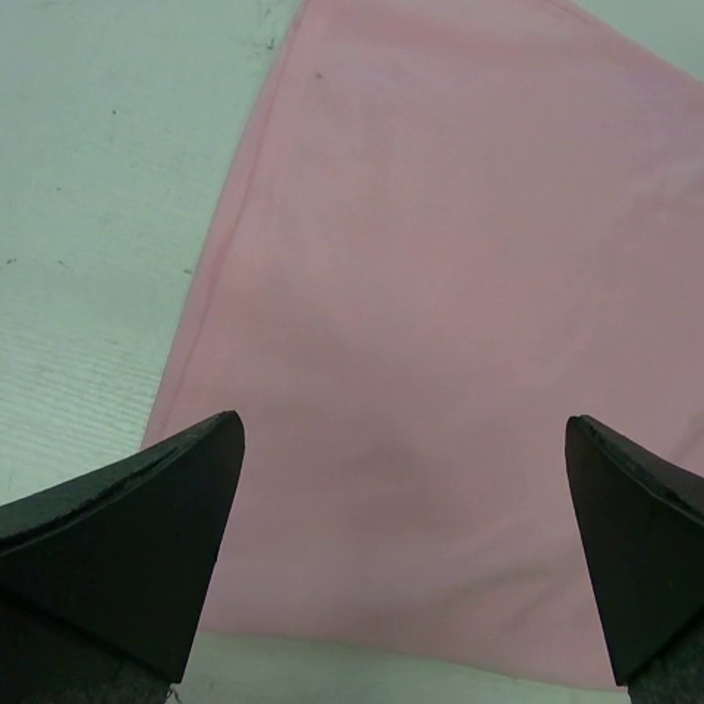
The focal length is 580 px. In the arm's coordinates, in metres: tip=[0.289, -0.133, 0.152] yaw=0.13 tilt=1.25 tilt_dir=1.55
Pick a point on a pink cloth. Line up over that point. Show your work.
Pink cloth: pixel (495, 226)
Going straight down, the gripper lands at: (303, 481)
Error right in the image: about 0.101 m
Error up in the image: about 0.155 m
Image right, in the arm's axes = (cos(yaw), sin(yaw)) = (cos(0.13), sin(0.13)) = (0.992, 0.130)
Image up, in the arm's axes = (-sin(yaw), cos(yaw)) = (-0.130, 0.992)
Move = error right * image right + error up * image up = 0.101 * (0.992, 0.130) + 0.155 * (-0.130, 0.992) = (0.080, 0.167) m
Target = tip + move = (0.289, -0.133) + (0.080, 0.167) = (0.369, 0.034) m
Length of the move = sqrt(0.080^2 + 0.167^2) = 0.185 m
Already lined up (within 0.02 m)? 0.185 >= 0.02, so no
